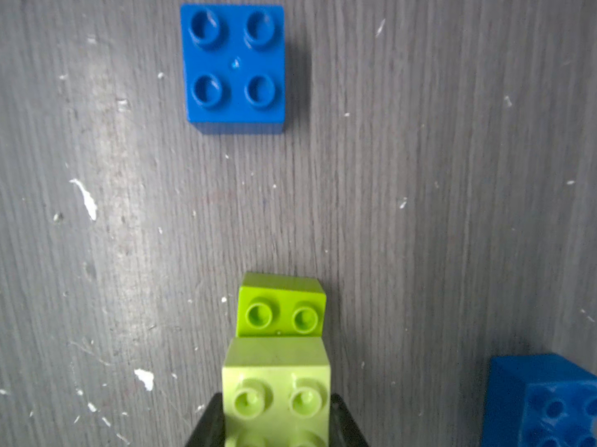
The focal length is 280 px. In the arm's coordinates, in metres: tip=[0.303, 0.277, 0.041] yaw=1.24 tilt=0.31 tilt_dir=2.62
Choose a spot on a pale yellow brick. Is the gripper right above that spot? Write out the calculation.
Pale yellow brick: at (274, 363)
Where the gripper would land: (287, 407)
Gap right in the image ≈ -0.005 m
Gap up in the image ≈ 0.021 m
Image right, in the arm's axes = (cos(yaw), sin(yaw)) = (cos(1.24), sin(1.24)) = (0.325, 0.946)
Image up, in the arm's axes = (-sin(yaw), cos(yaw)) = (-0.946, 0.325)
Move = gap right × image right + gap up × image up = -0.005 × (0.325, 0.946) + 0.021 × (-0.946, 0.325) = (-0.021, 0.002) m
Goal = tip + move = (0.303, 0.277) + (-0.021, 0.002) = (0.282, 0.279) m
Distance to move = √((-0.021)² + 0.002²) = 0.021 m
Lined up (within 0.02 m)? 0.021 ≥ 0.02, so no
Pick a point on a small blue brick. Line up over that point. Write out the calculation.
Small blue brick: at (235, 64)
Where the gripper would land: (287, 407)
Gap right in the image ≈ -0.017 m
Gap up in the image ≈ 0.104 m
Image right, in the arm's axes = (cos(yaw), sin(yaw)) = (cos(1.24), sin(1.24)) = (0.325, 0.946)
Image up, in the arm's axes = (-sin(yaw), cos(yaw)) = (-0.946, 0.325)
Move = gap right × image right + gap up × image up = -0.017 × (0.325, 0.946) + 0.104 × (-0.946, 0.325) = (-0.104, 0.018) m
Goal = tip + move = (0.303, 0.277) + (-0.104, 0.018) = (0.199, 0.295) m
Distance to move = √((-0.104)² + 0.018²) = 0.106 m
Lined up already (within 0.02 m)? 0.106 ≥ 0.02, so no
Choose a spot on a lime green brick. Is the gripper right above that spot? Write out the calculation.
Lime green brick: at (279, 307)
Where the gripper would land: (287, 407)
Gap right in the image ≈ -0.003 m
Gap up in the image ≈ 0.031 m
Image right, in the arm's axes = (cos(yaw), sin(yaw)) = (cos(1.24), sin(1.24)) = (0.325, 0.946)
Image up, in the arm's axes = (-sin(yaw), cos(yaw)) = (-0.946, 0.325)
Move = gap right × image right + gap up × image up = -0.003 × (0.325, 0.946) + 0.031 × (-0.946, 0.325) = (-0.030, 0.007) m
Goal = tip + move = (0.303, 0.277) + (-0.030, 0.007) = (0.273, 0.284) m
Distance to move = √((-0.030)² + 0.007²) = 0.031 m
Lined up (within 0.02 m)? 0.031 ≥ 0.02, so no
